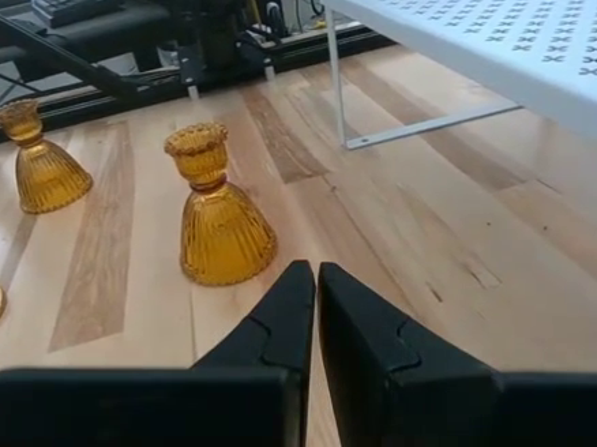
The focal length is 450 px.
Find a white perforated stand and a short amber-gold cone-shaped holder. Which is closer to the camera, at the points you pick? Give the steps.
White perforated stand: at (574, 32), depth ≈ 16.5 cm
Short amber-gold cone-shaped holder: at (52, 180), depth ≈ 40.3 cm
Comparison: 16.5 < 40.3
Closer: white perforated stand
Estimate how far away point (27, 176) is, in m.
0.400
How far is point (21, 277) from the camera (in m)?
0.328
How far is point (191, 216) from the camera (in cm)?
28.1
